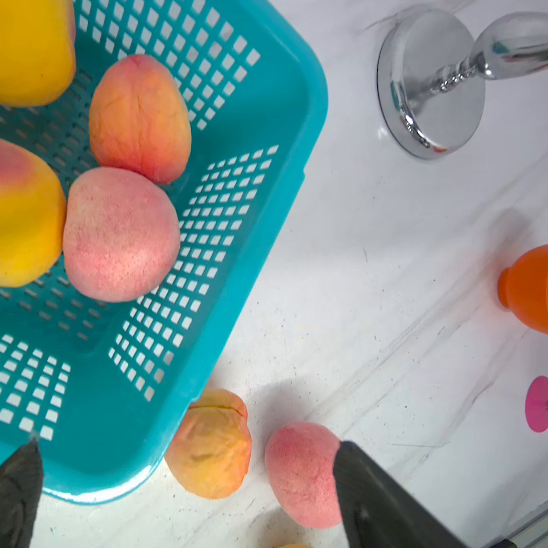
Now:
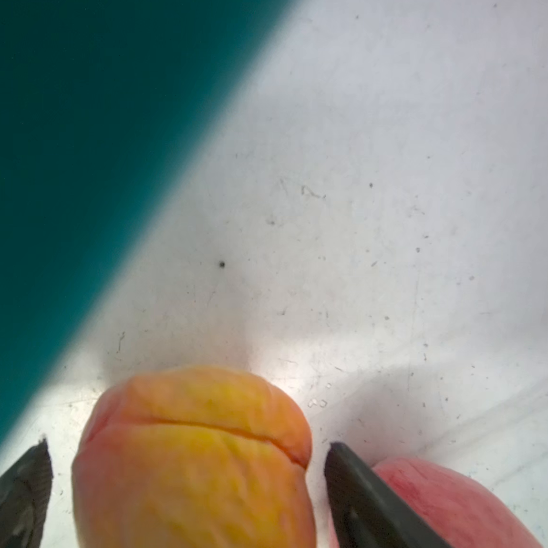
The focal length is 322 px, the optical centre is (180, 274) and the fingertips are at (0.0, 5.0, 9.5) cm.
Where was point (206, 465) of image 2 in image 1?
[211, 417]
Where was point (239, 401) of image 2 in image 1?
[219, 397]
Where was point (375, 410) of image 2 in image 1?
[278, 403]
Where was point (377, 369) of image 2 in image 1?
[275, 382]
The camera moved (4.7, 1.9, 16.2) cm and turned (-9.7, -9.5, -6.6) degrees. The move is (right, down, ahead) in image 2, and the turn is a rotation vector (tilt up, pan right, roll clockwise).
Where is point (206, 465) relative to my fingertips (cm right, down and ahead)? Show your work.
Match in image 1: (211, 417)
Lens distortion: small, but non-square pixels can throw off triangulation
Depth by eye ≈ 7.4 cm
Right of the camera ≈ 0.6 cm
Down from the camera ≈ 4.1 cm
From the fingertips = (right, down, depth) − fingertips = (0.6, 4.1, 7.4) − (0.0, 5.0, 9.5) = (0.6, -0.9, -2.1) cm
Between the fingers? maybe
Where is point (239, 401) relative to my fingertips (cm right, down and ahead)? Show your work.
Match in image 1: (219, 397)
Lens distortion: small, but non-square pixels can throw off triangulation
Depth by eye ≈ 8.7 cm
Right of the camera ≈ 1.6 cm
Down from the camera ≈ 3.2 cm
From the fingertips = (right, down, depth) − fingertips = (1.6, 3.2, 8.7) − (0.0, 5.0, 9.5) = (1.6, -1.8, -0.8) cm
Between the fingers? no
